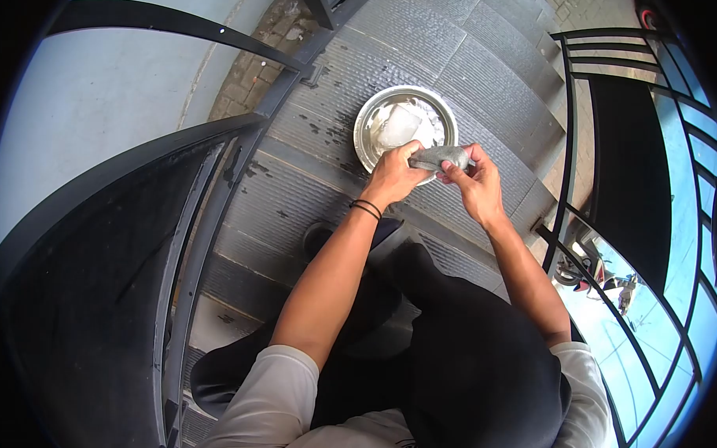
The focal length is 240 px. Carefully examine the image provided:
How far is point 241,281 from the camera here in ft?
1.746

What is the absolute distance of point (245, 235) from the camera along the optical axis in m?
0.531

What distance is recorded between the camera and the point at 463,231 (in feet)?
2.259

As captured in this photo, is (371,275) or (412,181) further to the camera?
(371,275)

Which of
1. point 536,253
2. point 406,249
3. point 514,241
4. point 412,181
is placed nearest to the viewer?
point 514,241

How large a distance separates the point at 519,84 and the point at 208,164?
0.903 meters

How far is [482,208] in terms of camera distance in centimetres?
30.2

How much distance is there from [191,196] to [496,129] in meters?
0.848

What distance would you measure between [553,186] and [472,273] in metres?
1.661

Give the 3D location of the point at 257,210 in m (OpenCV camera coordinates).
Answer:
(-0.220, -0.031, 0.496)

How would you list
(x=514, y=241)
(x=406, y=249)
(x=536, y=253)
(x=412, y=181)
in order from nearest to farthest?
(x=514, y=241)
(x=412, y=181)
(x=406, y=249)
(x=536, y=253)

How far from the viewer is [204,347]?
542 millimetres

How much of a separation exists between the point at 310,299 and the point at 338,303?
0.037 m

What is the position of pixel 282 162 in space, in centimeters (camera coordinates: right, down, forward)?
(-15.0, -12.1, 45.1)

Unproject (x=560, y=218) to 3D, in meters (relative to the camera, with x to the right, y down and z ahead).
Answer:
(0.642, -0.025, 0.575)

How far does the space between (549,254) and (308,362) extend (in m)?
0.734

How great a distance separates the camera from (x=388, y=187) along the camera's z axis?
0.351 meters

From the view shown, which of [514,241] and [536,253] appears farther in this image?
[536,253]

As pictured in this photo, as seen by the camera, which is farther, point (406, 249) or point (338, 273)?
point (406, 249)

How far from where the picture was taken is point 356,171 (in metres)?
0.619

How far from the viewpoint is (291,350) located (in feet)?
0.812

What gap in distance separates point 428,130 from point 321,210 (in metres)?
0.313

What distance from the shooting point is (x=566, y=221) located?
0.560 metres
